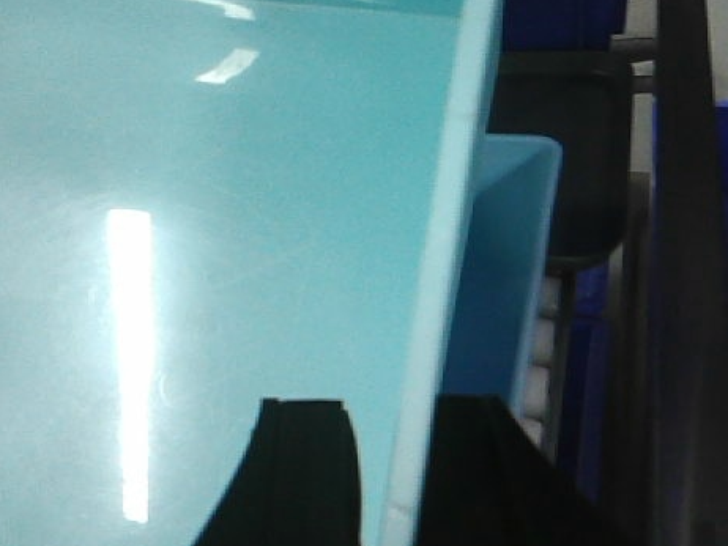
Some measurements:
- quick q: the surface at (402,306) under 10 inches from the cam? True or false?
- True.
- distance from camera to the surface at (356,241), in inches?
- 8.0 inches.
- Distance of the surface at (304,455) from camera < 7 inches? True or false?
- True.
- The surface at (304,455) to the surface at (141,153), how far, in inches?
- 5.7 inches.
